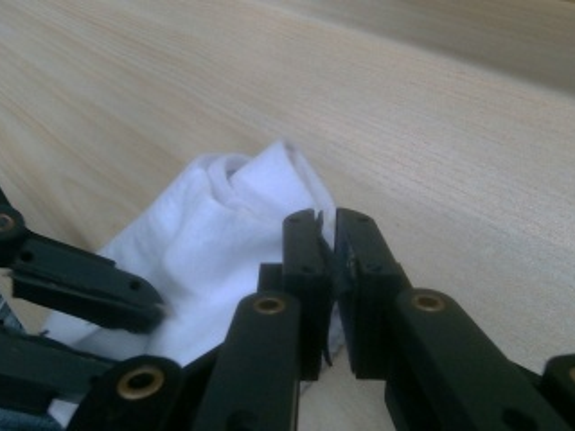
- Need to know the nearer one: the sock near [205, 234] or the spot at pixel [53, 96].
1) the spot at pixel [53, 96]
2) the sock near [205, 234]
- 2
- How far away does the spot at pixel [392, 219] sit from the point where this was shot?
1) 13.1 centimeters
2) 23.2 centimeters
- 1
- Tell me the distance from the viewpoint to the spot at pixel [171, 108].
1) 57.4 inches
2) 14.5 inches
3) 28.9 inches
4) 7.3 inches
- 4
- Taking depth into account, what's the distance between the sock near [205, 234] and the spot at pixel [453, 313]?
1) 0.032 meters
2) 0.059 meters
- 2
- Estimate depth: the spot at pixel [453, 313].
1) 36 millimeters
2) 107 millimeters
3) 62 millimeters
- 3
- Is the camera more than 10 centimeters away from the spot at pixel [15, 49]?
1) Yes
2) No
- 1
